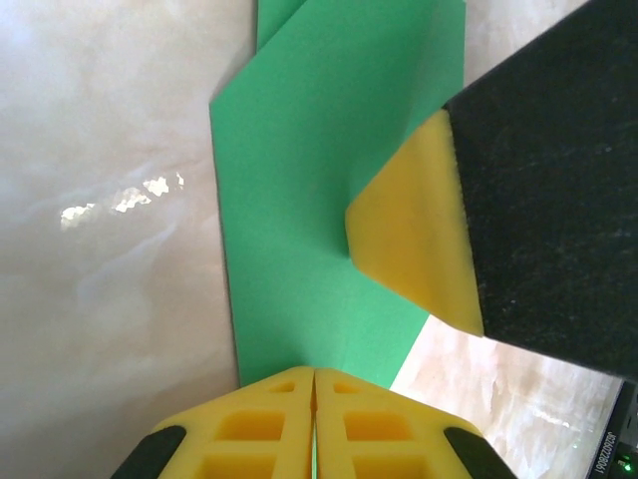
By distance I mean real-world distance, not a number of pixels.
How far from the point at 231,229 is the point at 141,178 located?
0.069 ft

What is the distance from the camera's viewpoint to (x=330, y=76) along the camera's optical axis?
0.10m

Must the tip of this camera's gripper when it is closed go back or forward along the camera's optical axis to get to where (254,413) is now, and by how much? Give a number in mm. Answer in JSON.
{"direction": "back", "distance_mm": 22}

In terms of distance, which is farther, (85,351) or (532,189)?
(85,351)

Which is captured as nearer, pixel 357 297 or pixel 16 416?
pixel 16 416

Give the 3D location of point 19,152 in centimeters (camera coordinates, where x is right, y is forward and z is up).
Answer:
(-4.6, 6.1, 1.4)

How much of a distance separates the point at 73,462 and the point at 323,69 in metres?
0.10

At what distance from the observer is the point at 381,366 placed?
0.12m

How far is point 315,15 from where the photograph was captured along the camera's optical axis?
9.4cm

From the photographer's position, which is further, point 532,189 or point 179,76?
point 179,76

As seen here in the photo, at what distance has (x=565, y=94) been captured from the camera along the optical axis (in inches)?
1.59

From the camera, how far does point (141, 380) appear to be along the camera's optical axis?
7.6 centimetres

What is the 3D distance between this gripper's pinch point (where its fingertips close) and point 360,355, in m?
0.02

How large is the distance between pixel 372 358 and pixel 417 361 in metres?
0.03

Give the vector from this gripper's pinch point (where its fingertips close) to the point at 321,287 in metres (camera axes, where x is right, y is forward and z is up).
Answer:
(0.002, 0.009, 0.023)

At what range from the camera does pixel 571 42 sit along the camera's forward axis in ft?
0.13

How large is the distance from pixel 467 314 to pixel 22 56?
0.253 ft

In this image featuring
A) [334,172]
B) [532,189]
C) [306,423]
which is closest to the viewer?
[532,189]

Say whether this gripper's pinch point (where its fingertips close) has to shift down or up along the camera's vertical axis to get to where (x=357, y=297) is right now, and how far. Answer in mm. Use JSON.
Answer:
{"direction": "up", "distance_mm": 19}

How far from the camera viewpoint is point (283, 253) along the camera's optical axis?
0.09 metres

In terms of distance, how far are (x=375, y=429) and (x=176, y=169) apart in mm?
63

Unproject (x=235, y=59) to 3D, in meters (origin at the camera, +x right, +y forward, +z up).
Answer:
(-0.017, 0.085, 0.040)

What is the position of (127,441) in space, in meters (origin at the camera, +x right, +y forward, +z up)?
(-0.036, 0.075, -0.038)

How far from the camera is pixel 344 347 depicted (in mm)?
110

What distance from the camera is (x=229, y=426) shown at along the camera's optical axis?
0.233 ft

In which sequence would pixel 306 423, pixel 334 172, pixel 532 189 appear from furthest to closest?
pixel 334 172, pixel 306 423, pixel 532 189

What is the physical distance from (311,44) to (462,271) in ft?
0.23
